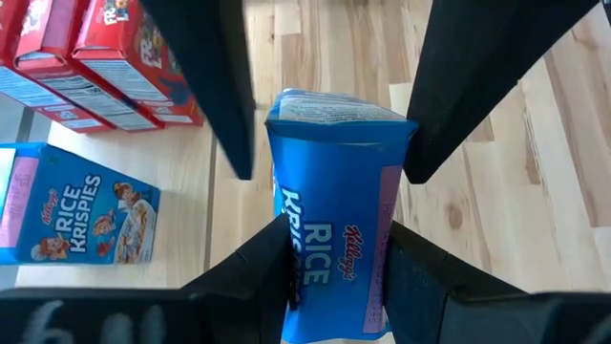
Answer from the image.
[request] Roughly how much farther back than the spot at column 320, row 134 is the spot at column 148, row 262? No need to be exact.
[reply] ~214 mm
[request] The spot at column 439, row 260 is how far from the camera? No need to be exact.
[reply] ~71 mm
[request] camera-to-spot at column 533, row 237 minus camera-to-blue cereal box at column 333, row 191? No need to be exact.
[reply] ~304 mm
